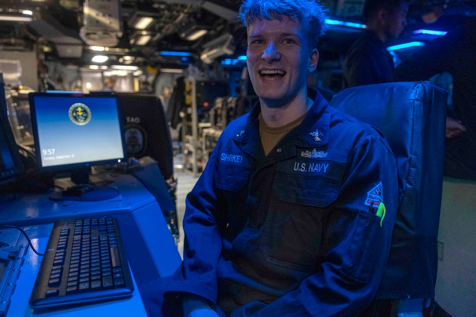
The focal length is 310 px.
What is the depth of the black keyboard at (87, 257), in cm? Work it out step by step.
Edges: (33, 286), (133, 286)
Real size ≈ 26.0 cm
Apparent size = 133 - 33 = 100 px
Depth = focal length · real size / apparent size = 310 · 26.0 / 100 = 80.6 cm
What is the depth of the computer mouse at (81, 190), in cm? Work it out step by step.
Edges: (63, 195), (91, 185)
Real size ≈ 14.7 cm
Apparent size = √((91 - 63)² + (195 - 185)²) = 30 px
Depth = focal length · real size / apparent size = 310 · 14.7 / 30 = 151.9 cm
